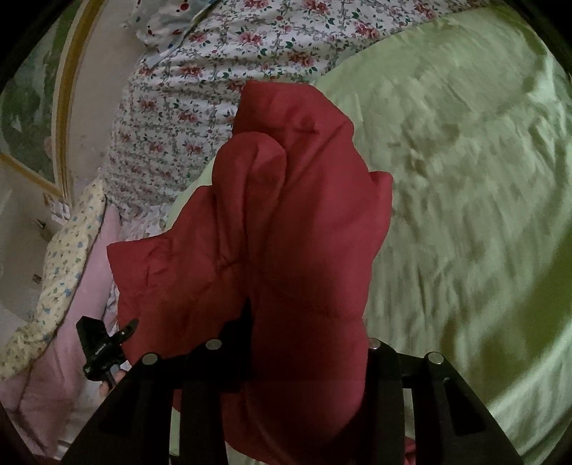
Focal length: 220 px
Input: How distant is the white rose-print floral quilt @ (186,89) from the point at (409,346)? Answer in a sentence.
Output: The vector from the point at (409,346) to the white rose-print floral quilt @ (186,89) has a length of 0.564 m.
Input: Distance of the point at (211,95) from the lens? Answer in a sentence.
Output: The distance from the camera to the point at (211,95) is 0.378 m.
Input: Is the white rose-print floral quilt @ (186,89) out past 0.7 m from the camera? True or false?
Output: false
Input: whether the point at (442,258) is farther from the viewer than the point at (439,360)
True or false?
Output: true
Input: If you stretched a string from the point at (439,360) straight to the point at (442,258), how long would it be? Answer in a sentence.
Output: The segment joining the point at (439,360) and the point at (442,258) has a length of 0.098 m.
